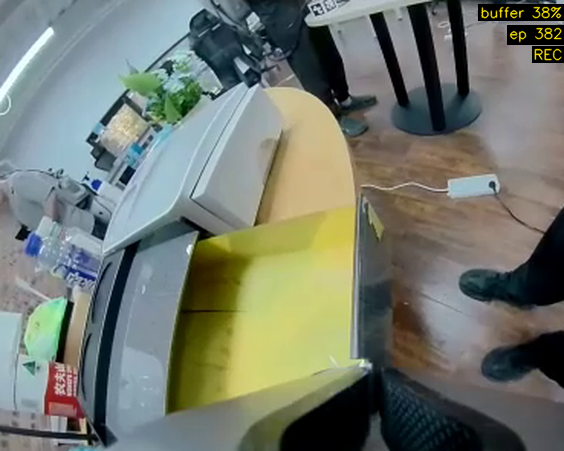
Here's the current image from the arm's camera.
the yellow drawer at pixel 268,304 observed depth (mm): 182
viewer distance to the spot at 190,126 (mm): 309
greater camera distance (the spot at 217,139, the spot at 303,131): spot at 303,131
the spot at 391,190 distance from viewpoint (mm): 1032
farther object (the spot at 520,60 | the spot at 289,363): spot at 520,60
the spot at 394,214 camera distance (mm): 956
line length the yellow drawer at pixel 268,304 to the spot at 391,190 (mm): 1034
